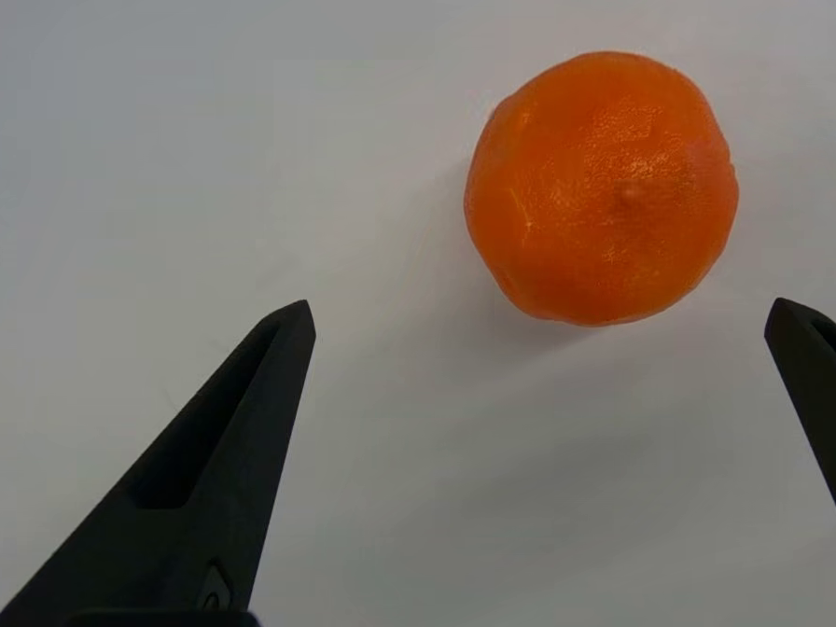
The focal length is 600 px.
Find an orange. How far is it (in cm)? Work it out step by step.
Pixel: (600, 185)
Edge pixels: (479, 252), (720, 131)
Size in the image = √((720 - 479)² + (252 - 131)²) = 270 px
Physical size ≈ 6.8 cm
Distance = focal length · physical size / size in the image = 600 · 6.8 / 270 = 15.1 cm
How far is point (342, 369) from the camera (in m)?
0.231
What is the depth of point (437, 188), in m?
0.216
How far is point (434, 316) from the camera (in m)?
0.225
